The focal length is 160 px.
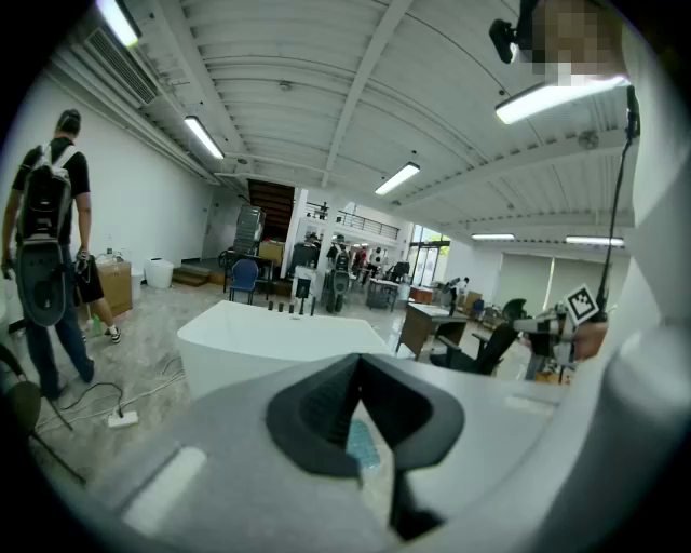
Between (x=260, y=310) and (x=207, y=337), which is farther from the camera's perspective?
(x=260, y=310)

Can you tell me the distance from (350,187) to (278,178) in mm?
1735

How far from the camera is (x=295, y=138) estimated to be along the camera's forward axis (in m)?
2.070

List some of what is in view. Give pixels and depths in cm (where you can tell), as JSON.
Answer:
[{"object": "mat", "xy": [366, 446]}, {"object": "tub", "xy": [271, 340], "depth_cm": 101.6}]

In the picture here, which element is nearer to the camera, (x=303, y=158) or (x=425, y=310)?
(x=425, y=310)

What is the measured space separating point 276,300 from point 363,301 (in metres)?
2.380

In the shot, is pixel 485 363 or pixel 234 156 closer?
pixel 485 363

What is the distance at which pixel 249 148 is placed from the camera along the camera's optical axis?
2.330m

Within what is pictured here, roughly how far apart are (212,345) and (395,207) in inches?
176.37

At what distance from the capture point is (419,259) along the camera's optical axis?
18.391 feet

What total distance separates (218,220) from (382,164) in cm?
498.5

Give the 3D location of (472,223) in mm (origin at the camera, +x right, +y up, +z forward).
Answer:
(3321, 1492, 3860)

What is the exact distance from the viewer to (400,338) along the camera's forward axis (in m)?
2.278

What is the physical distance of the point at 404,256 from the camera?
5.673 meters

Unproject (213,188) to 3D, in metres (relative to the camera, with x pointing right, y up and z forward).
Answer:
(-4.150, 2.598, 3.586)

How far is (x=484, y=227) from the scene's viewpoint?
3548mm

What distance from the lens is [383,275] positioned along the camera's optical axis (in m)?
5.054

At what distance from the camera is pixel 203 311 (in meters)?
1.972
